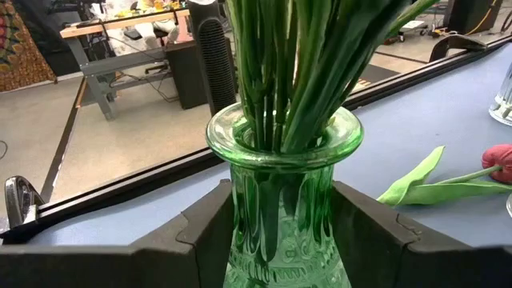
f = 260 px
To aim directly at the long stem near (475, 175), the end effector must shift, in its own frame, down.
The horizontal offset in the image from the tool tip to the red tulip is 0.20 m to the right.
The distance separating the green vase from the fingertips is 0.03 m.
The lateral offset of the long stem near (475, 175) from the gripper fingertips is 0.18 m to the right.
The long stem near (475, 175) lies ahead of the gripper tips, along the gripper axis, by 0.10 m.
